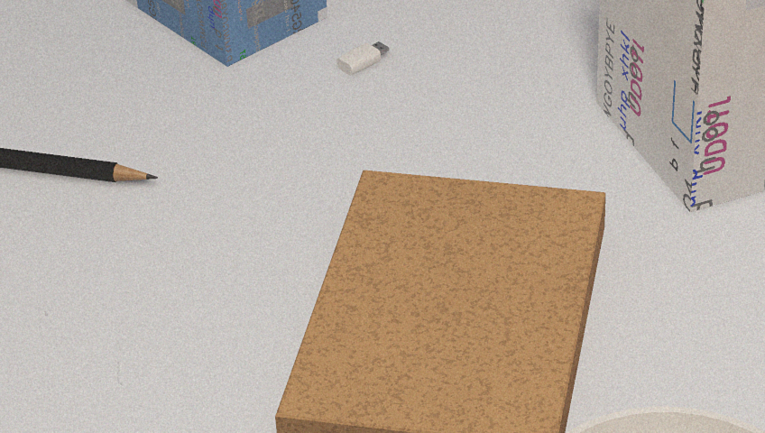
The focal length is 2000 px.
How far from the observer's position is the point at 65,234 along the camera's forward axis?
858 mm

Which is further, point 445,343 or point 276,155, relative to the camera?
point 276,155

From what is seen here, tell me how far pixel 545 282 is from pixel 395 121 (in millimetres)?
155

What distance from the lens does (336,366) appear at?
2.477 ft

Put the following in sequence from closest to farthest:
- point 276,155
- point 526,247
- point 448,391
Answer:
1. point 448,391
2. point 526,247
3. point 276,155

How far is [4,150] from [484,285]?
0.242 metres

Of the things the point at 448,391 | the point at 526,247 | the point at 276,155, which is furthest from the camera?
the point at 276,155

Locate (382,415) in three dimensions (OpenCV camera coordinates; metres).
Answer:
(0.000, 0.073, 0.733)

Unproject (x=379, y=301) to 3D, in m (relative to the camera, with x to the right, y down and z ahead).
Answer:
(-0.001, 0.033, 0.784)

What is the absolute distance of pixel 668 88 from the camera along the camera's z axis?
33.08 inches

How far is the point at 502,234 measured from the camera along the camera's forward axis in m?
0.814

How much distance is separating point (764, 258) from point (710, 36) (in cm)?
9.8

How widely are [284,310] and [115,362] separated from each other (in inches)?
2.83

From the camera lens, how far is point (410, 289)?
78.9cm

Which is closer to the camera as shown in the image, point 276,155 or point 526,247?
point 526,247

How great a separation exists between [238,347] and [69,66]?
0.227 metres

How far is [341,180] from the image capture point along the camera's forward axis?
88.1cm

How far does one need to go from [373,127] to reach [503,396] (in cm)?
20.9

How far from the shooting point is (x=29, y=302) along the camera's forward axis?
823 millimetres

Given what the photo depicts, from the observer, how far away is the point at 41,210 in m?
0.872

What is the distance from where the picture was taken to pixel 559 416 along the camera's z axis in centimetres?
72.9

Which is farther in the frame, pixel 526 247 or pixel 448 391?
pixel 526 247

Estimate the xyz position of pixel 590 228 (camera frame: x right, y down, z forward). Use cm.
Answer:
(8.5, 0.5, 81.5)
